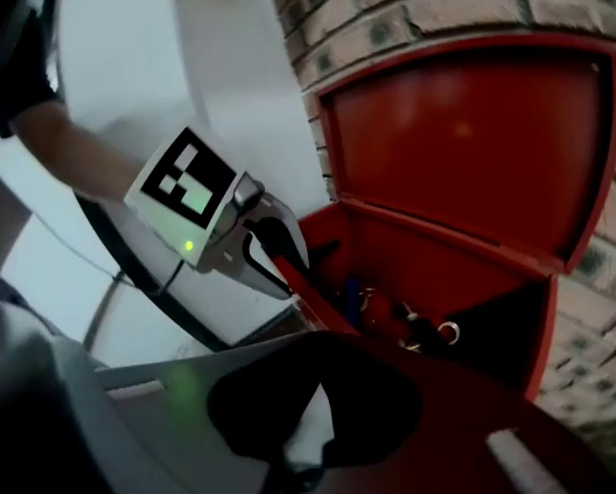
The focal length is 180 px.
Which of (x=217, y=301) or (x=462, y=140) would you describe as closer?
(x=462, y=140)

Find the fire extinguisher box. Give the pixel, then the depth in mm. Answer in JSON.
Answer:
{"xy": [464, 150], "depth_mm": 123}

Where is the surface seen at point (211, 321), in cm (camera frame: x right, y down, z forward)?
(-34.7, 26.6, 56.6)

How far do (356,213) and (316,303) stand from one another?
21.6cm

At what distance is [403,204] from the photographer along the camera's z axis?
8.95 inches

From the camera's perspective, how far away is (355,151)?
25.9 cm

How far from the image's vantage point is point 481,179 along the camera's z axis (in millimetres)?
122

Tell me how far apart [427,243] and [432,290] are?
0.287ft

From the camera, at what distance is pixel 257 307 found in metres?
0.641

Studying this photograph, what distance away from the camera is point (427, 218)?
0.195 metres

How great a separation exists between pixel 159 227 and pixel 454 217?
27.8 centimetres

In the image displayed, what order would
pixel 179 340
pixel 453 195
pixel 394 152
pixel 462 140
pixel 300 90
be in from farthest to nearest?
pixel 179 340 > pixel 300 90 > pixel 394 152 > pixel 453 195 > pixel 462 140

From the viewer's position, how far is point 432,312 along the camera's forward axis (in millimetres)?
257

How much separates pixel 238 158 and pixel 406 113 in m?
0.191

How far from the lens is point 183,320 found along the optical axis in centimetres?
50.6

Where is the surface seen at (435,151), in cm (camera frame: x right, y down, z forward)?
(14.1, -10.7, 15.1)

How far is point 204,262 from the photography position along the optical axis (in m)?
0.146

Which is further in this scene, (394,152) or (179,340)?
(179,340)
